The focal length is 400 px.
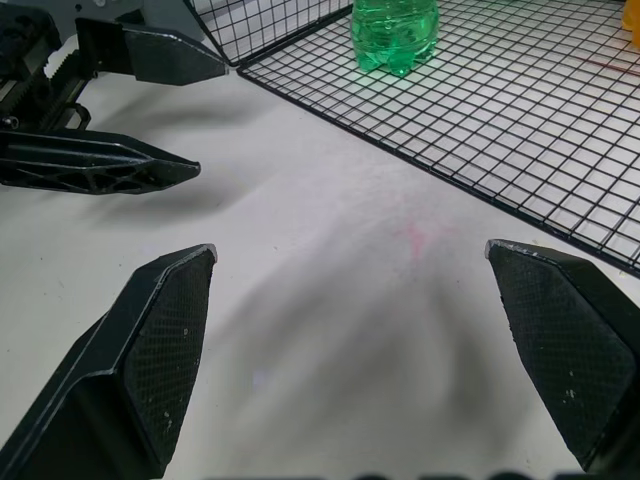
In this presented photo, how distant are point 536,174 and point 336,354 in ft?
0.472

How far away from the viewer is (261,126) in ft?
0.868

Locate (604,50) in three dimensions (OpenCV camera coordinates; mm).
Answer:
(205, -133, 274)

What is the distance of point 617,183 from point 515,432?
0.141 meters

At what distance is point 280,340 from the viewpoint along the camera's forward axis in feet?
0.532

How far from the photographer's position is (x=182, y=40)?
0.625 ft

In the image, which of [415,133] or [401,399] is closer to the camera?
[401,399]

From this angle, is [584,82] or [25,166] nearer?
[25,166]

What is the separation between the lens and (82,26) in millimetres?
185

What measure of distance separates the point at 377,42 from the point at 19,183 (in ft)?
0.738

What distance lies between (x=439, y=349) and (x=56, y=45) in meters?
0.209

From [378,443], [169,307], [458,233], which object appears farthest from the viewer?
[458,233]

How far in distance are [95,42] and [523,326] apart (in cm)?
21.8

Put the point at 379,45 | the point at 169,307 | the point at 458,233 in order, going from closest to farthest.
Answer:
the point at 169,307 → the point at 458,233 → the point at 379,45

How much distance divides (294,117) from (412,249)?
0.445 ft

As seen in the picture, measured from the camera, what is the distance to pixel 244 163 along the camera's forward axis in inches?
9.52

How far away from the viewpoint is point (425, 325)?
159 mm

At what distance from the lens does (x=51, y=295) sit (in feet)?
0.637

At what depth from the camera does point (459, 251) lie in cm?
18.1

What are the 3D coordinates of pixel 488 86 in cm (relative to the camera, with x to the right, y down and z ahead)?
(11.8, -10.4, 26.5)

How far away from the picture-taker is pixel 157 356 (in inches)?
2.68

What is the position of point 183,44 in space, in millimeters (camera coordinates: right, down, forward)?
(-64, -95, 191)

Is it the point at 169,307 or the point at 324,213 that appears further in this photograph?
the point at 324,213
